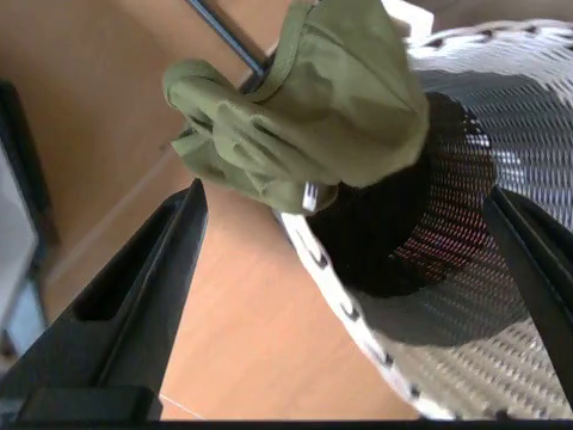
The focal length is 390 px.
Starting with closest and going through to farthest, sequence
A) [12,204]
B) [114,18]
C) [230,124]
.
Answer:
[230,124] < [12,204] < [114,18]

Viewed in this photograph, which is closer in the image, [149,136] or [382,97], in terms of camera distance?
[382,97]

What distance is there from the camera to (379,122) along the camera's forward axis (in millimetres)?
214

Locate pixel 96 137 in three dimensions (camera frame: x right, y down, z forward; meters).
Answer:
(-0.261, -0.106, 0.560)

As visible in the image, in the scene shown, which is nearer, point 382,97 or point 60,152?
point 382,97

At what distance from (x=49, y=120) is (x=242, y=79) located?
26.3 centimetres

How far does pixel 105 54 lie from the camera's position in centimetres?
53.5

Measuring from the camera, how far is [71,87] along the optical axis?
537 mm

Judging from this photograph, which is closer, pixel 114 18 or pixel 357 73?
pixel 357 73

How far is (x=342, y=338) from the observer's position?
0.762 metres

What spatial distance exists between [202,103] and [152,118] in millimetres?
413

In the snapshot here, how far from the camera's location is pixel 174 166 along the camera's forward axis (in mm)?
598

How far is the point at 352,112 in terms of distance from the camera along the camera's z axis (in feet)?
0.695

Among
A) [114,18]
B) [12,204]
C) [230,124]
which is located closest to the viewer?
[230,124]

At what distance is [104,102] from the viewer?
550 mm

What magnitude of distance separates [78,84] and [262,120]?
46.1 cm

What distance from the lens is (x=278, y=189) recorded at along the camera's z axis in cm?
21.2

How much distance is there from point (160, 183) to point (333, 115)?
1.457 feet

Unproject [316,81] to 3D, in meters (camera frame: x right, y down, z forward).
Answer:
(0.017, -0.073, 0.213)

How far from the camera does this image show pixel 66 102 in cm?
54.0

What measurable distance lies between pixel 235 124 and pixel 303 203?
0.190 feet

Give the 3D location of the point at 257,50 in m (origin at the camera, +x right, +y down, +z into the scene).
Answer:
(-0.041, -0.236, 0.567)

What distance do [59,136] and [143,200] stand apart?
0.136 metres
